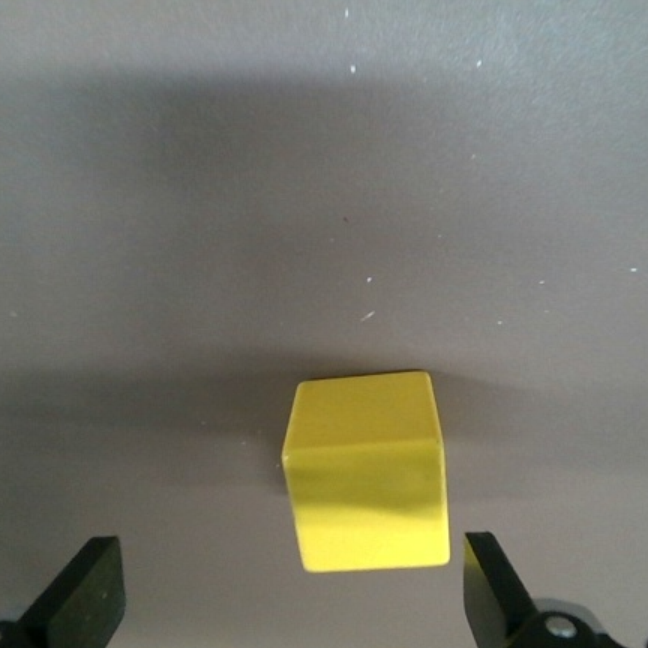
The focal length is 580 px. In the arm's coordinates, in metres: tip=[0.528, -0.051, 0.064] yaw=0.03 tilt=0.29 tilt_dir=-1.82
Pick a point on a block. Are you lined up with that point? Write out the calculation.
Block: pixel (363, 453)
Where the gripper would land: (301, 504)
Gap right in the image ≈ 0.020 m
Gap up in the image ≈ 0.018 m
Image right, in the arm's axes = (cos(yaw), sin(yaw)) = (cos(0.03), sin(0.03)) = (1.000, 0.030)
Image up, in the arm's axes = (-sin(yaw), cos(yaw)) = (-0.030, 1.000)
Move = gap right * image right + gap up * image up = 0.020 * (1.000, 0.030) + 0.018 * (-0.030, 1.000) = (0.019, 0.019) m
Target = tip + move = (0.528, -0.051) + (0.019, 0.019) = (0.547, -0.032) m
Length of the move = sqrt(0.019^2 + 0.019^2) = 0.027 m
Lined up (within 0.02 m)? 0.027 >= 0.02, so no
